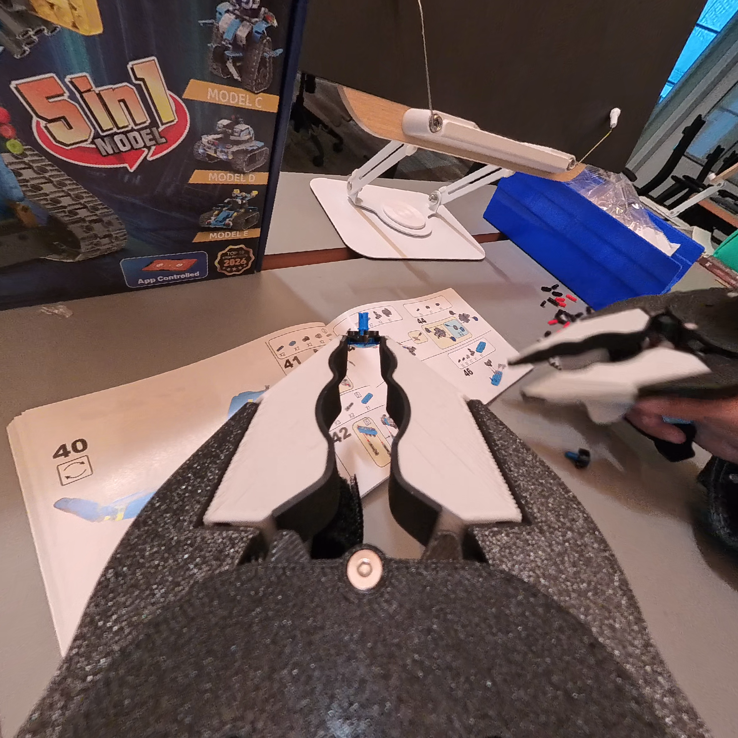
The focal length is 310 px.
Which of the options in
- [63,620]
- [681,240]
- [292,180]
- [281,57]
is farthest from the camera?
[681,240]

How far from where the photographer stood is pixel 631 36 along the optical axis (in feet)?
0.982

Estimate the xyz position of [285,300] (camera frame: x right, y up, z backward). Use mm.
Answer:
(-72, 59, -264)

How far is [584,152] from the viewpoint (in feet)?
1.146

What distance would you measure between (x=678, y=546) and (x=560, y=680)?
0.318 m

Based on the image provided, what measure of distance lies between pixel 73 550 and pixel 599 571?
7.43 inches

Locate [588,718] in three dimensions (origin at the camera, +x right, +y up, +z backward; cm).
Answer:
(2.7, -4.3, -3.8)

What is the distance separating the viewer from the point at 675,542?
247mm

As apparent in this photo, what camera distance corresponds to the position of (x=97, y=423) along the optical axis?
0.162m

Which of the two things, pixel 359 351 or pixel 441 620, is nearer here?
pixel 441 620

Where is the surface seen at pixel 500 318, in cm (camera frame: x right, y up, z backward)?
(15.3, 5.9, -36.1)

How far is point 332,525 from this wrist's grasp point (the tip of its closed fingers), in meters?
0.102

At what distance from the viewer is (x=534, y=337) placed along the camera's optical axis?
0.362 meters

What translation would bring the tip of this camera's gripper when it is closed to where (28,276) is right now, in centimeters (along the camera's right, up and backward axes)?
(-19.1, 3.7, -2.1)

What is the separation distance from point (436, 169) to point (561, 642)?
10.334ft

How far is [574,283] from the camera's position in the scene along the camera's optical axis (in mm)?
467

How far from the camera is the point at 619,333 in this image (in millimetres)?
228

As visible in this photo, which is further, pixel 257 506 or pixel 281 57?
pixel 281 57

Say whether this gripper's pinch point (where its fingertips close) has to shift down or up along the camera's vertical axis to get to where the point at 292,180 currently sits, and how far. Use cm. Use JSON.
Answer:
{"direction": "up", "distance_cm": 22.6}

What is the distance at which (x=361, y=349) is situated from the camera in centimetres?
24.6

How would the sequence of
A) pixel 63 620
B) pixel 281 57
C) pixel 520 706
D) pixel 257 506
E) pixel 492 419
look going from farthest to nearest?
pixel 281 57
pixel 63 620
pixel 492 419
pixel 257 506
pixel 520 706

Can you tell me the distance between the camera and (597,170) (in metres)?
0.489

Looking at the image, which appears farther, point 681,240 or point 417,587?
point 681,240

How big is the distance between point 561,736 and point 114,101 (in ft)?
0.755

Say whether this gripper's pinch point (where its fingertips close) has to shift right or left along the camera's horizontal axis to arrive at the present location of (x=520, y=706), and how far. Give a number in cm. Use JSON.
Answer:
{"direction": "right", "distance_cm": 1.9}

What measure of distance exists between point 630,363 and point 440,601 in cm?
23.2

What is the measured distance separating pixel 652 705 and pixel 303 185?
18.39 inches
